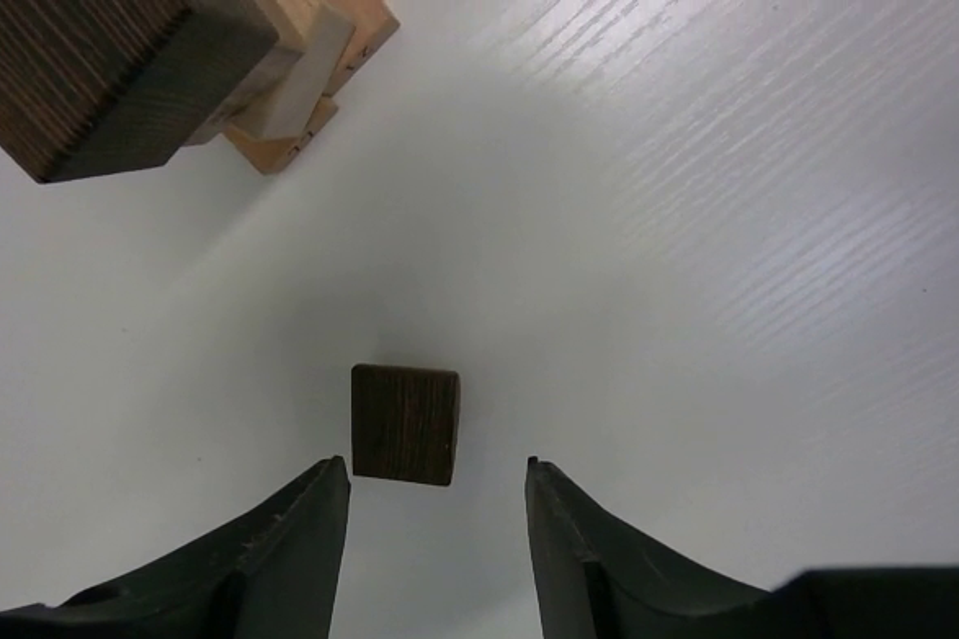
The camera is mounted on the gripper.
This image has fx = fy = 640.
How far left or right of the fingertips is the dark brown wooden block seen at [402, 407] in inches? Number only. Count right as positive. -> -0.4
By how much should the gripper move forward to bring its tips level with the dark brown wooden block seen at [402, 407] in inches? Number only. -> 1.3
